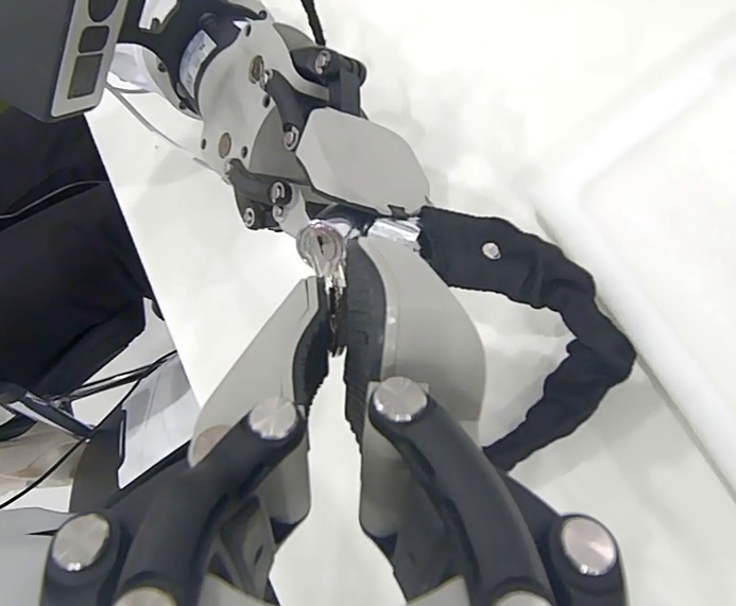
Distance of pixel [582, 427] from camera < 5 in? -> no
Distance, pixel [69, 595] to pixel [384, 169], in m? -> about 0.166 m
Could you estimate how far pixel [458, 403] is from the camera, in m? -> about 0.099 m
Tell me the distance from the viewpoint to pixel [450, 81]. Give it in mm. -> about 319 mm
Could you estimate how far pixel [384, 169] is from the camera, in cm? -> about 19.6 cm
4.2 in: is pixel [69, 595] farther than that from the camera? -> no
